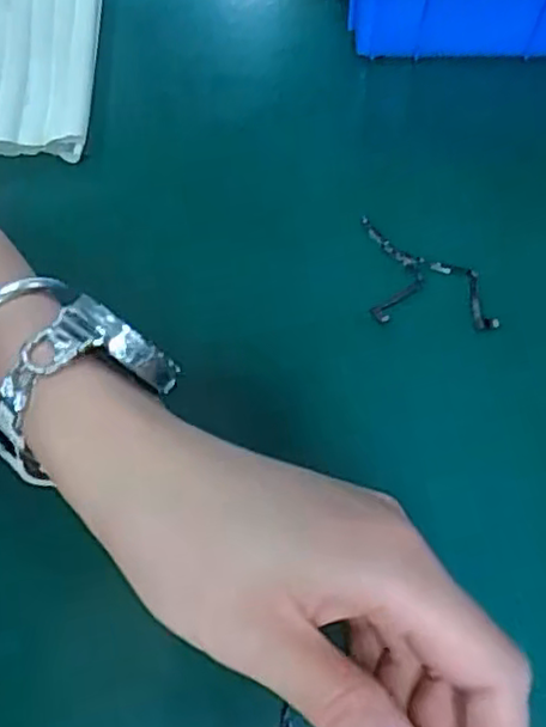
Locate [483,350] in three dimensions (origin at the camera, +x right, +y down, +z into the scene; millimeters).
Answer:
(92, -6, 336)

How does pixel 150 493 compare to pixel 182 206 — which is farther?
pixel 182 206

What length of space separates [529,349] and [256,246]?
0.430ft

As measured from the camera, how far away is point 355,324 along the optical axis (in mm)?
340

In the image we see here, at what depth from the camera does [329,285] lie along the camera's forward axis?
34.8cm

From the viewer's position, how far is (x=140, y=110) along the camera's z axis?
1.299 feet

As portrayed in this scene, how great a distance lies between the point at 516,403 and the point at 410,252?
0.270 feet

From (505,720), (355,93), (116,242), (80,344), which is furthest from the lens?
(355,93)

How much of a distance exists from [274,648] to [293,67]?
0.311m

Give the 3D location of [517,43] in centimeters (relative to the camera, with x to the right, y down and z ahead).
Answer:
(12.7, -16.6, 38.7)

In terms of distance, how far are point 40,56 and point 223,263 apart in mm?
161

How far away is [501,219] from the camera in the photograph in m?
0.365

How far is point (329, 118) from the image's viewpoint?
1.285 ft

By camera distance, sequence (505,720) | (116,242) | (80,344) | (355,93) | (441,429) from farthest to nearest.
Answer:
1. (355,93)
2. (116,242)
3. (441,429)
4. (80,344)
5. (505,720)

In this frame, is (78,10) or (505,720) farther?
(78,10)

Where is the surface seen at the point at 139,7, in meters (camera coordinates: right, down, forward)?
(-0.077, -0.206, 0.423)

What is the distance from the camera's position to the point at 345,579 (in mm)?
206

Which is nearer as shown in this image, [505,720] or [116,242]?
[505,720]

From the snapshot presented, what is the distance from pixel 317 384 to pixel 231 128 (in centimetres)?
15.2

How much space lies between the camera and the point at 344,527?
0.210 m

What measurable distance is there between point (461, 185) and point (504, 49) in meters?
0.085

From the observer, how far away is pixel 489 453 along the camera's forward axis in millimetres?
321

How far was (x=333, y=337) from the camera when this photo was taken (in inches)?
13.27
